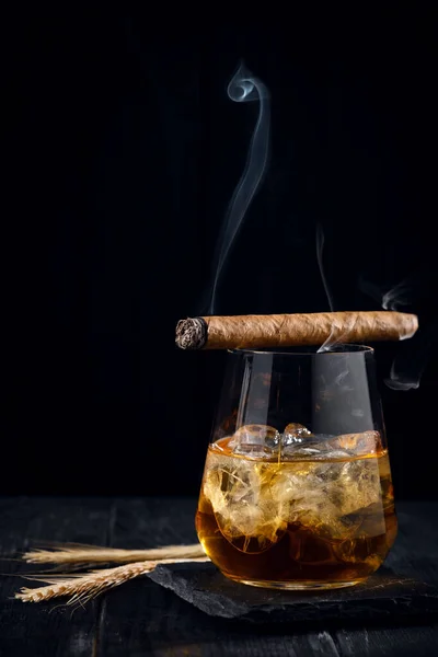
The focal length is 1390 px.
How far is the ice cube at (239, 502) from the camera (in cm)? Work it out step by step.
Edge pixels: (248, 460), (248, 552)
Real span ≈ 4.1 cm
Apparent span = 552 − 460 = 92 px
Distance = focal length × real span / apparent span = 1390 × 4.1 / 92 = 61.9 cm
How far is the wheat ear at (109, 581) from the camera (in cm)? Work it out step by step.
Edge pixels: (21, 601), (207, 558)
Real span ≈ 9.0 cm
Apparent span = √((207 − 21)² + (601 − 558)²) = 191 px
Distance = focal length × real span / apparent span = 1390 × 9.0 / 191 = 65.5 cm
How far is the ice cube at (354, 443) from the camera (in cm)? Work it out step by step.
Edge pixels: (335, 446), (380, 439)
Real span ≈ 2.0 cm
Apparent span = √((380 − 335)² + (446 − 439)²) = 46 px
Distance = focal length × real span / apparent span = 1390 × 2.0 / 46 = 60.4 cm
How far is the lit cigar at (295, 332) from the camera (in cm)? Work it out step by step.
Edge pixels: (174, 335), (417, 326)
Real span ≈ 11.3 cm
Apparent span = √((417 − 174)² + (335 − 326)²) = 243 px
Distance = focal length × real span / apparent span = 1390 × 11.3 / 243 = 64.6 cm
